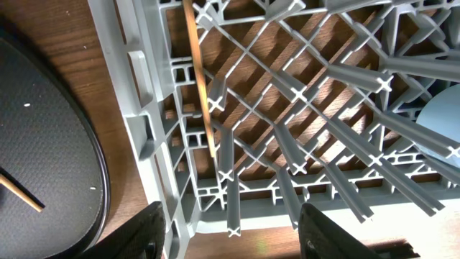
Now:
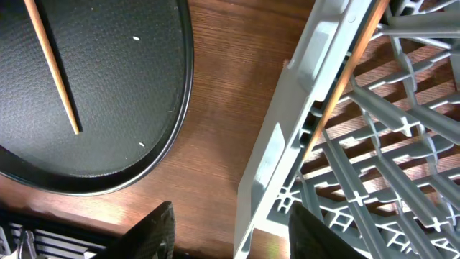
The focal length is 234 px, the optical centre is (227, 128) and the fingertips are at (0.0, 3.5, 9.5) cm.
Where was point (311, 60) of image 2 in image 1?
[143, 81]
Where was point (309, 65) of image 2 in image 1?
[144, 86]
